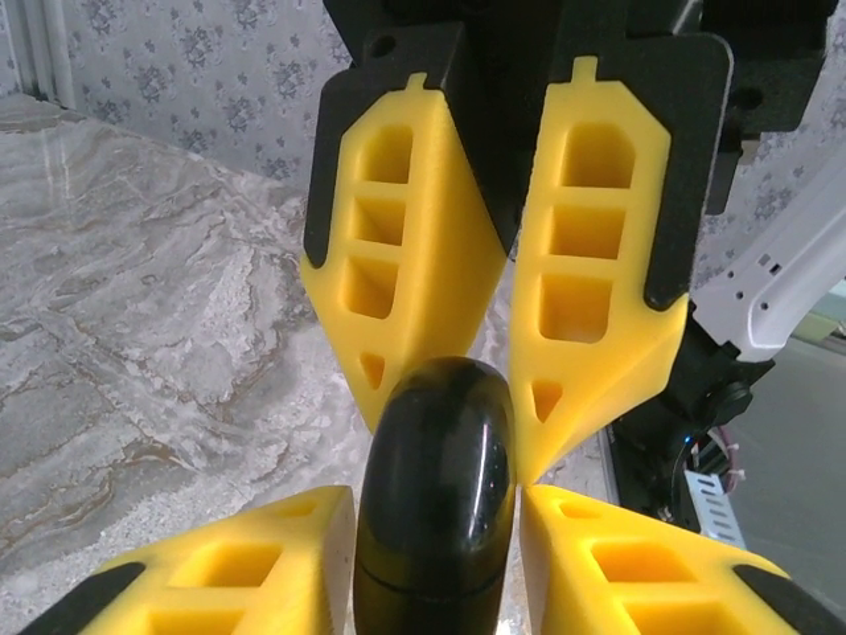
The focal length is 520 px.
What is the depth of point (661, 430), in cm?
46.6
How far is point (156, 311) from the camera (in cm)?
43.7
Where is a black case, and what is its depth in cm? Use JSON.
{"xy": [436, 503], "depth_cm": 6.5}
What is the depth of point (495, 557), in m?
0.07
